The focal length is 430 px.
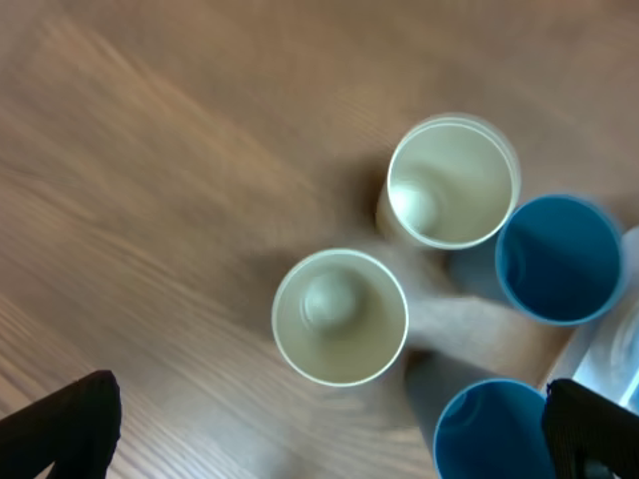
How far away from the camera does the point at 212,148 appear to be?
0.473 metres

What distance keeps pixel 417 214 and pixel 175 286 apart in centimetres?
26.7

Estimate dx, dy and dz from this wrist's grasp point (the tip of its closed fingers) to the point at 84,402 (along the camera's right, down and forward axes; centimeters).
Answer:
(-4.8, -0.3, -1.2)

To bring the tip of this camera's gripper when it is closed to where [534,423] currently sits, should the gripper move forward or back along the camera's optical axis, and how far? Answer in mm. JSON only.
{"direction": "forward", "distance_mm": 219}

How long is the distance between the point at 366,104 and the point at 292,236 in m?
0.167

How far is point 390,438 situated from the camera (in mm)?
442

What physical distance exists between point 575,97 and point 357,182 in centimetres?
26.7

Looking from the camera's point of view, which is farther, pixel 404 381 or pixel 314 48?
pixel 314 48

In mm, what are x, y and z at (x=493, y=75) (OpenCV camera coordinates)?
(195, -185, 477)

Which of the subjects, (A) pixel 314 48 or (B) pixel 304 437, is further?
(A) pixel 314 48

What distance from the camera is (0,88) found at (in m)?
0.483

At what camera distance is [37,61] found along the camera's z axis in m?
0.485

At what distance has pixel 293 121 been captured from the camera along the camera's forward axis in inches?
18.69

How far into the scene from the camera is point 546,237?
368 mm

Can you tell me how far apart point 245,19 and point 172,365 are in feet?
1.264

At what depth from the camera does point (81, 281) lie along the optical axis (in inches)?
18.16

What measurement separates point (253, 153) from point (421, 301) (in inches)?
9.44

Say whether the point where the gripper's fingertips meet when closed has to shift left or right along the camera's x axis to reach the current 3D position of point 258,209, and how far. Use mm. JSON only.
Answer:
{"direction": "left", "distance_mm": 67}

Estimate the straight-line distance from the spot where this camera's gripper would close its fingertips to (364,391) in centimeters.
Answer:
37.6

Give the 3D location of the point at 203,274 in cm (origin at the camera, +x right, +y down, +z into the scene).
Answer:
(-12.2, 3.7, 46.0)

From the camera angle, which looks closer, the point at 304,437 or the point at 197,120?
the point at 304,437

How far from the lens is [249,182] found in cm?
46.9

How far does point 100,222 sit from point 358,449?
0.360m

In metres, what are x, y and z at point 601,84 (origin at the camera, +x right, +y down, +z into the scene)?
(0.319, -0.176, 0.475)

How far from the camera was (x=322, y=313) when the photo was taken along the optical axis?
0.454m
